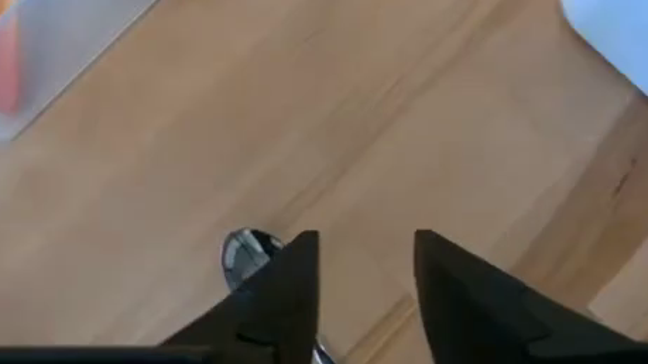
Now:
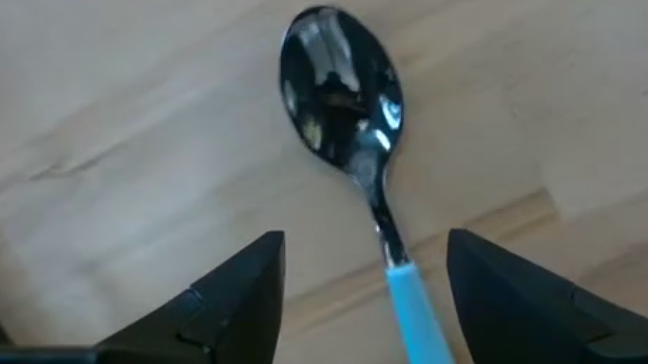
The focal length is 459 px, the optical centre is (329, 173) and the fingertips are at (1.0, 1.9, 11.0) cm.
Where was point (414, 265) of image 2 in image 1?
out of view
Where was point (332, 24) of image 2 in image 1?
[248, 235]
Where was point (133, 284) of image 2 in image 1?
out of view
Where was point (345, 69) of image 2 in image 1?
[262, 258]
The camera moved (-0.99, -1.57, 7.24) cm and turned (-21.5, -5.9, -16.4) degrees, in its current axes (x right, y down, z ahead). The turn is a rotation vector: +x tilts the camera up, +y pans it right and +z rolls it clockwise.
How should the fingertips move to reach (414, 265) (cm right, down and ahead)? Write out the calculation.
In image 1: out of view, so can't triangulate
Depth ≈ 12.5 cm
Right of the camera = (x − centre x) × depth ÷ focal length = (414 − 329) × 12.5 ÷ 459 = 2.3 cm
Down from the camera = (y − centre y) × depth ÷ focal length = (265 − 173) × 12.5 ÷ 459 = 2.5 cm
Offset = (right, down, depth) − fingertips = (2.3, 2.5, 12.5) − (1.0, 1.9, 11.0) = (1.3, 0.6, 1.5) cm
Between the fingers? maybe
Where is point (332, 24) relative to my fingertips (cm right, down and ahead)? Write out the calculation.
In image 1: (248, 235)
Lens distortion: small
With the camera's turn undone = (248, 235) rotated by (21.5, 5.9, 16.4) degrees = (305, 43)
Disparity in x = 305 − 332 = -27 px
Pixels from centre = 305 − 329 = -24 px
Depth = (focal length × move right − pixels from centre × move ahead) ÷ disparity = (459 × (-0.99) − (-24) × 7.24) ÷ (-27) = (-454.41 − (-173.76)) ÷ (-27) = -280.65 ÷ (-27) = 10.4 cm
Right of the camera = (x − centre x) × depth ÷ focal length = (332 − 329) × 10.4 ÷ 459 = 0.1 cm
Down from the camera = (y − centre y) × depth ÷ focal length = (24 − 173) × 10.4 ÷ 459 = -3.4 cm
Offset = (right, down, depth) − fingertips = (0.1, -3.4, 10.4) − (1.0, 1.9, 11.0) = (-0.9, -5.3, -0.6) cm
Between the fingers? no
